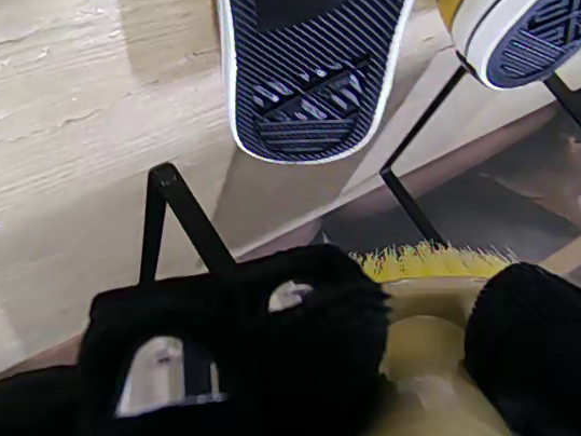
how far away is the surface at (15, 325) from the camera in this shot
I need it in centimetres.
about 38.9 centimetres
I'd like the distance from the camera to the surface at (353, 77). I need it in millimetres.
about 222 millimetres
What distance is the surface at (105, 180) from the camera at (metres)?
about 0.301 metres
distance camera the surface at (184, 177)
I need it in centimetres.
about 35.8 centimetres
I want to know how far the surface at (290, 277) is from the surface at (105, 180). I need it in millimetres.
about 229 millimetres
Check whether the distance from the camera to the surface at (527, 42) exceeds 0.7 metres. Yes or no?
no
